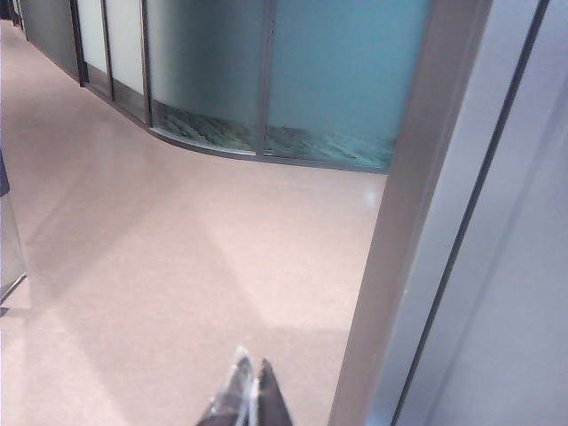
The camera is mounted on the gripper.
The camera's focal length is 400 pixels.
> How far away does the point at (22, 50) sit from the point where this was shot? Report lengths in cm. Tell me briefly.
The camera is separated from the point at (22, 50) by 423 centimeters.
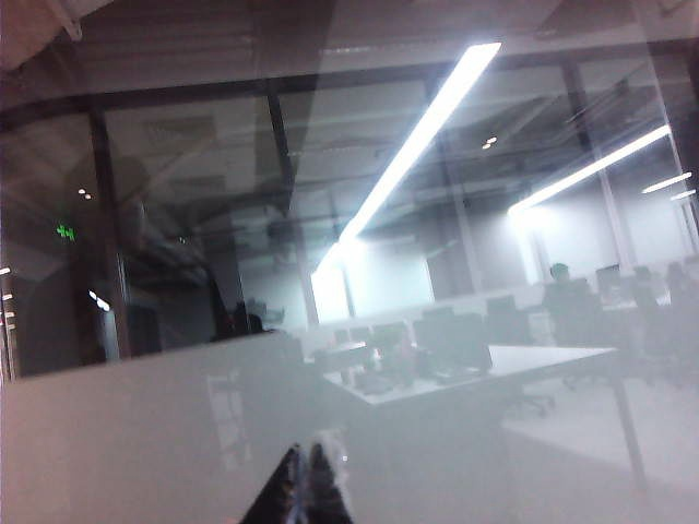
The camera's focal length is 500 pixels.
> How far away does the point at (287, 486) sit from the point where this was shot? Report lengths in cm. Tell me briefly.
The camera is separated from the point at (287, 486) by 9 centimeters.
